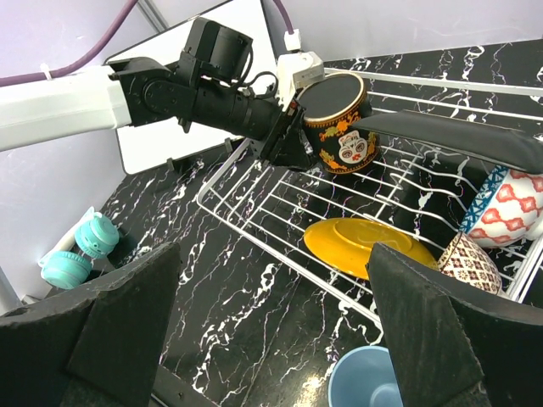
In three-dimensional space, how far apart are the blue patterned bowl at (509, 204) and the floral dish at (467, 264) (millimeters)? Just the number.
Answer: 70
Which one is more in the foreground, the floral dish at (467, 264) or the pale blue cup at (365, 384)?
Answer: floral dish
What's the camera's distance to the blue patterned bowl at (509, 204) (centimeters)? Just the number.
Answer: 29.1
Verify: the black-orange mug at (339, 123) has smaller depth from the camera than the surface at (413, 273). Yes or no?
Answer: no
